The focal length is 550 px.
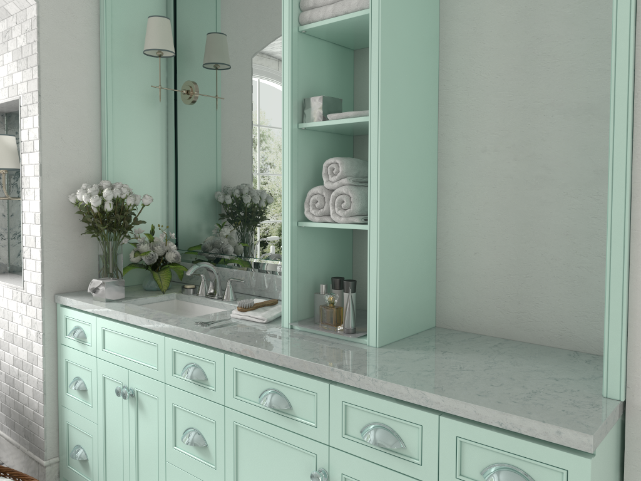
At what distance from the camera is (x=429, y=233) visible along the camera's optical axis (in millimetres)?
2330

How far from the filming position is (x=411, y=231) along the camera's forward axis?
2220 mm

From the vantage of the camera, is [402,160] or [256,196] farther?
[256,196]

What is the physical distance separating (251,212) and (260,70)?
0.78 m

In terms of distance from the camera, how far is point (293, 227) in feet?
7.69

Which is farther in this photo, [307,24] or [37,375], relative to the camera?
[37,375]

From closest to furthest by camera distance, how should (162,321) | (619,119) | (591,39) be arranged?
(619,119)
(591,39)
(162,321)

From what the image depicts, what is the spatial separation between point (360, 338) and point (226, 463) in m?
0.74

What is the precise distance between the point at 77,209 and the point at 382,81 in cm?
207

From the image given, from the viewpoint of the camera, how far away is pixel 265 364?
81.0 inches

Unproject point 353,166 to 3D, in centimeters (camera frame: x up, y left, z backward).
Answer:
(21, -14, -226)

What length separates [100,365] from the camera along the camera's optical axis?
9.27 feet

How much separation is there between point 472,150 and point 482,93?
23 centimetres

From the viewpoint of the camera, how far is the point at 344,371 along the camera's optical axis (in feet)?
5.90

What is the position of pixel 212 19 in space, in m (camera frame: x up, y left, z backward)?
(1.17, 0.64, -3.29)

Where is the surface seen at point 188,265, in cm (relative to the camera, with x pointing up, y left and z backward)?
(-31, 83, -348)

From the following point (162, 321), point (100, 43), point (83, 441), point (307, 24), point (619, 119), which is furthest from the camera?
point (100, 43)

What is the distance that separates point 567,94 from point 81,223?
2638 millimetres

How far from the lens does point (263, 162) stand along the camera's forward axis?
10.00 ft

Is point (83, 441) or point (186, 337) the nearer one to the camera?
point (186, 337)

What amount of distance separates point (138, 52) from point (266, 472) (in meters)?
2.55

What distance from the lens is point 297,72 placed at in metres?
2.33

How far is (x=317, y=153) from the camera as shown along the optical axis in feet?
8.04
